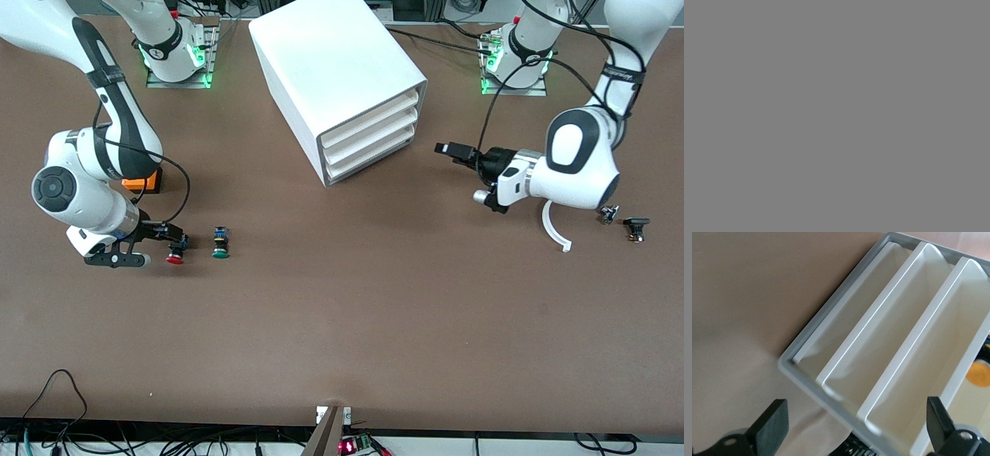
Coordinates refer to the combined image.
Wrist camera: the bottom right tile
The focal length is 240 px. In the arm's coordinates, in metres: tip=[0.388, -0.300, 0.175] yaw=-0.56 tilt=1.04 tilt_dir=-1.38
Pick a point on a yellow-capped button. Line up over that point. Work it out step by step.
Yellow-capped button: pixel (982, 369)
Spot straight below the gripper: (730, 296)
Error right in the picture ≈ 0.166 m
Error up in the picture ≈ -0.106 m
Picture right, in the arm's axes = (cos(yaw), sin(yaw)) = (cos(-0.56), sin(-0.56)) = (0.847, -0.531)
Picture up, in the arm's axes = (-sin(yaw), cos(yaw)) = (0.531, 0.847)
Move = error right × picture right + error up × picture up = 0.166 × (0.847, -0.531) + (-0.106) × (0.531, 0.847) = (0.084, -0.178) m
Target = tip + move = (0.388, -0.300) + (0.084, -0.178) = (0.472, -0.478) m
Length of the move = √(0.084² + (-0.178)²) = 0.197 m
Lined up before the move (within 0.02 m)? 0.197 ≥ 0.02, so no
